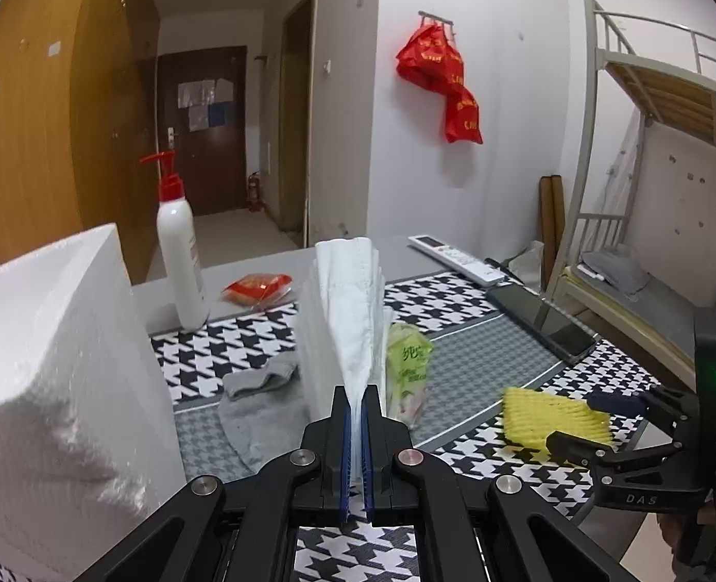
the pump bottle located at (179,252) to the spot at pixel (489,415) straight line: 33.5 centimeters
